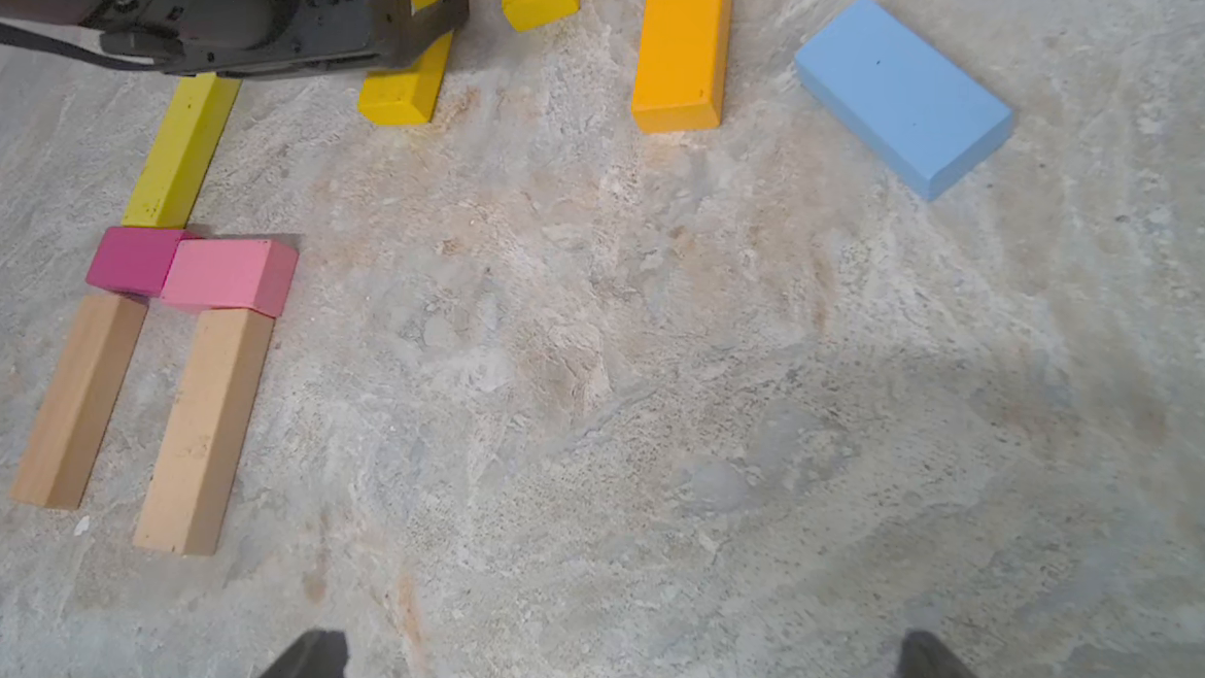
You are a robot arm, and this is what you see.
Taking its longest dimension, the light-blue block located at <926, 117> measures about 6.1 centimetres.
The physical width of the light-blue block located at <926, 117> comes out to 3.2 centimetres.
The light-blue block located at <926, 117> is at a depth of 20.0 centimetres.
